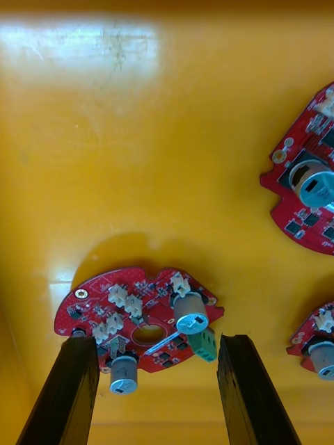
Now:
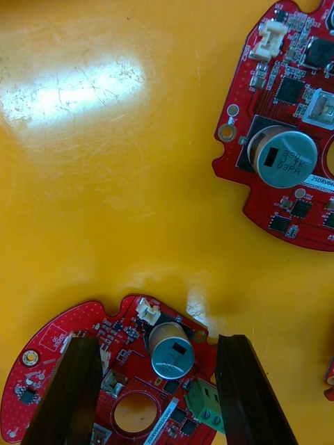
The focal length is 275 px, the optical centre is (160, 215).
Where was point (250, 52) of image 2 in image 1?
[315, 106]
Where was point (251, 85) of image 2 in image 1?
[307, 128]
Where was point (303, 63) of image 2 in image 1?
out of view
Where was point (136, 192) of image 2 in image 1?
[196, 183]
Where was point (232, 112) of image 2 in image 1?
[287, 143]
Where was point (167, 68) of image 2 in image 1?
[247, 96]
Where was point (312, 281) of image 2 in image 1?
[302, 271]
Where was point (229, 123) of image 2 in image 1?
[283, 150]
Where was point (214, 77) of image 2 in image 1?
[279, 111]
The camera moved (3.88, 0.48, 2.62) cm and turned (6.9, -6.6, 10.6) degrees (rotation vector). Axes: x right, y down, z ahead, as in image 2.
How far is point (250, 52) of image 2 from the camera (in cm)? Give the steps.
Match in image 1: (315, 106)
Lens distortion: small
Without the rotation = (315, 106) rotated by (-6.9, 6.6, -10.6) degrees = (330, 107)
Shift in x = 330 − 250 = 80 px
Pixels from centre = 330 − 160 = 170 px
Depth = (focal length × move right − pixels from centre × move ahead) / shift = (275 × 3.88 − 170 × 2.62) / 80 = (1067 − 445.4) / 80 = 621.6 / 80 = 7.8 cm
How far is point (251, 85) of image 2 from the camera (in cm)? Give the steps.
Match in image 1: (307, 128)
Lens distortion: small
Without the rotation = (307, 128) rotated by (-6.9, 6.6, -10.6) degrees = (327, 130)
Shift in x = 327 − 251 = 76 px
Pixels from centre = 327 − 160 = 167 px
Depth = (focal length × move right − pixels from centre × move ahead) / shift = (275 × 3.88 − 167 × 2.62) / 76 = (1067 − 437.54) / 76 = 629.46 / 76 = 8.3 cm
